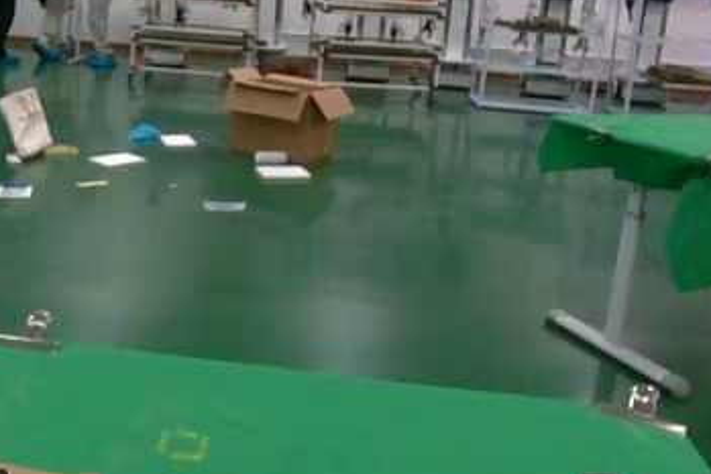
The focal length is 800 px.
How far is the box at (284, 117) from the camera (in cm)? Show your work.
True size ≈ 64.0 cm
Edges: (224, 105), (336, 128)
Size in pixels = √((336 − 224)² + (128 − 105)²) = 114 px
Distance = focal length × true size / size in pixels = 800 × 64.0 / 114 = 449.1 cm
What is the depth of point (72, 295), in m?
2.770
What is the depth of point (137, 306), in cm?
272.0
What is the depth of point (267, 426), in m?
0.690
